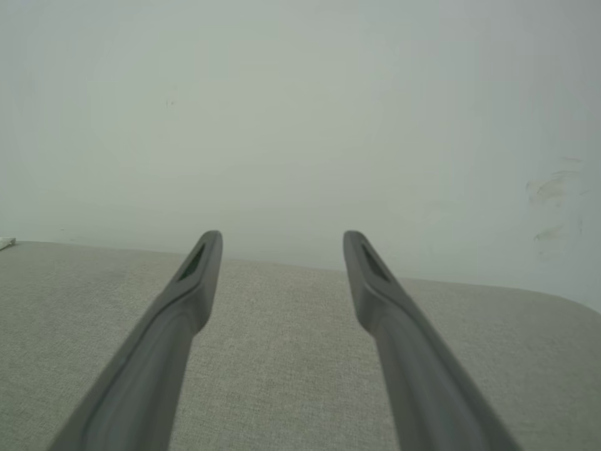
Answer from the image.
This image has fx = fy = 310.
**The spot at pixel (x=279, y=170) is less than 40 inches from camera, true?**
Yes

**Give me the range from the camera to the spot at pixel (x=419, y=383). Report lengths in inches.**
2.5 inches

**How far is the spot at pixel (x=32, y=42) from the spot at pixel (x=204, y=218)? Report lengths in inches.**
20.9 inches

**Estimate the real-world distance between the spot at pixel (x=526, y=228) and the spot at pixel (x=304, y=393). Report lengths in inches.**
22.1 inches

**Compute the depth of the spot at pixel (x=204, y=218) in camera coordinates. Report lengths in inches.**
26.8 inches

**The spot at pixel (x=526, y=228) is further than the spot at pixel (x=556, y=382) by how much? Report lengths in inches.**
12.0 inches

